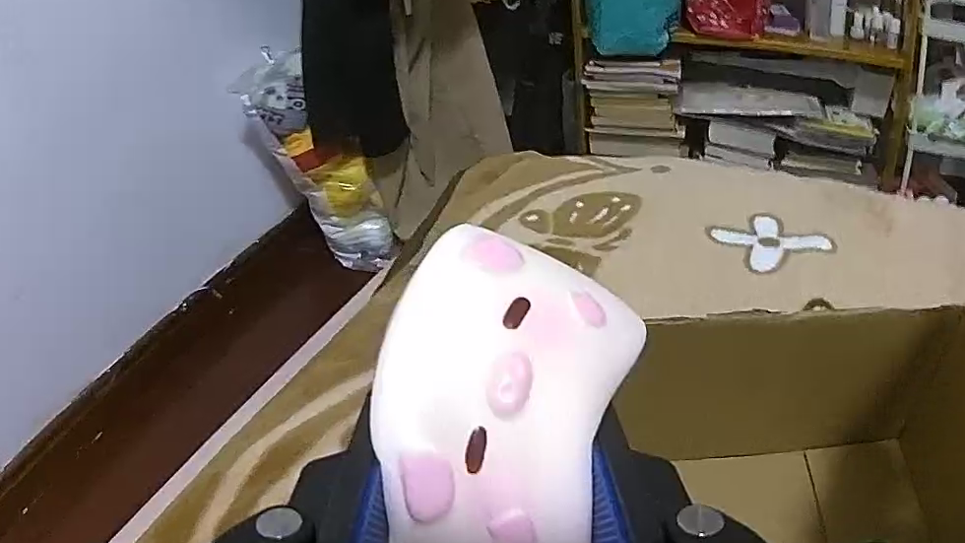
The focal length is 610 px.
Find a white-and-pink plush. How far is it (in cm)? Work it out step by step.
Pixel: (506, 426)
Edges: (369, 404), (592, 451)
Span in pixels = √((592 - 369)² + (451 - 404)²) = 228 px
Physical span ≈ 3.9 cm
Depth = focal length · physical span / span in pixels = 610 · 3.9 / 228 = 10.4 cm
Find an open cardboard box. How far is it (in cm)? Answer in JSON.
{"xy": [840, 396], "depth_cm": 28.0}
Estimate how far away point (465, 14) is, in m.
1.102
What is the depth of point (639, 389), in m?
0.285
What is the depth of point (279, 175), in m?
1.282
